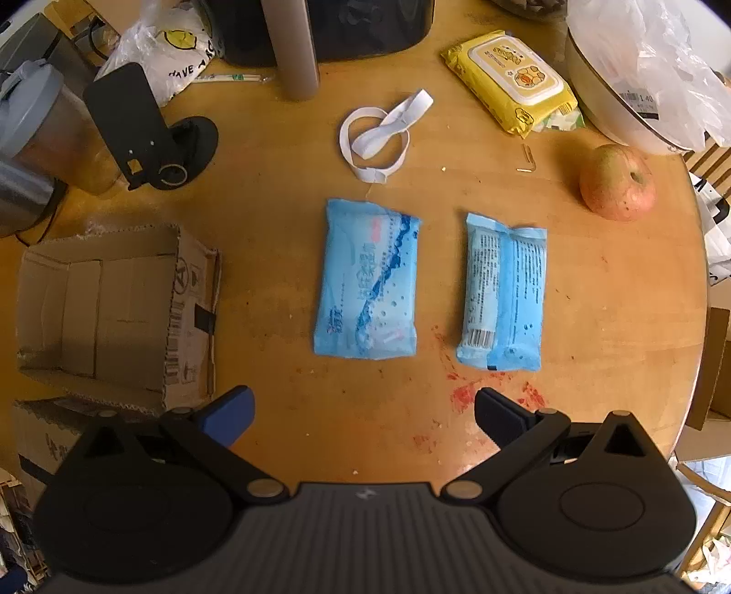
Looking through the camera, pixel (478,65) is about 257 millimetres away.
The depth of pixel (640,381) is 253 millimetres.
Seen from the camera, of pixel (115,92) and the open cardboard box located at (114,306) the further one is the open cardboard box located at (114,306).
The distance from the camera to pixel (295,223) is 278 millimetres.
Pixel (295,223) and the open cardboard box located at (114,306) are 203 millimetres apart.
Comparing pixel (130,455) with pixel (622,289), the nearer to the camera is pixel (130,455).
